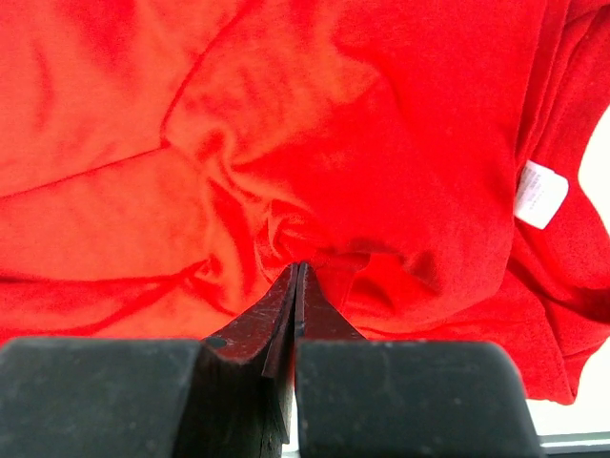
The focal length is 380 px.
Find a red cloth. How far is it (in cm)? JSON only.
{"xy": [195, 145], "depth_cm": 17.9}
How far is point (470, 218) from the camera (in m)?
0.177
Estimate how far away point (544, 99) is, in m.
0.166
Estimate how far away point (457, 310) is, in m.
0.195
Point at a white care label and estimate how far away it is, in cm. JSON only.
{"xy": [543, 188], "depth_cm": 17.5}
